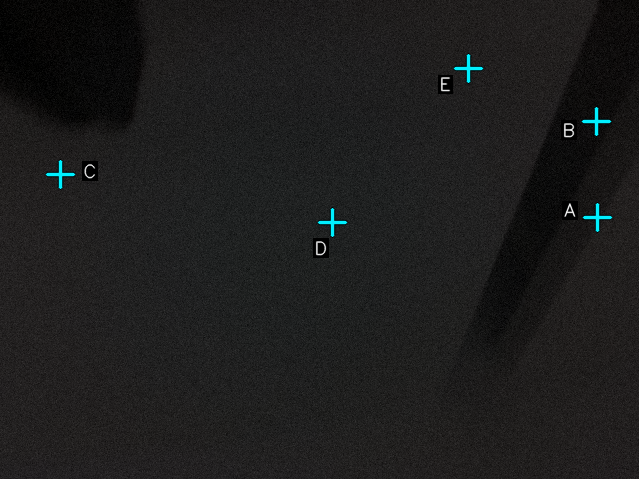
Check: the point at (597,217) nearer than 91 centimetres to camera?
yep

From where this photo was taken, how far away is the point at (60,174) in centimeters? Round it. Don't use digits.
thirty centimetres

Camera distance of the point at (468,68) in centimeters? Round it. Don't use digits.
thirty centimetres

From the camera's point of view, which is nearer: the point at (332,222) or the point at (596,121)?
the point at (332,222)

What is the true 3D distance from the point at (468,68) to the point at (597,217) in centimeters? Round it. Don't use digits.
eighteen centimetres

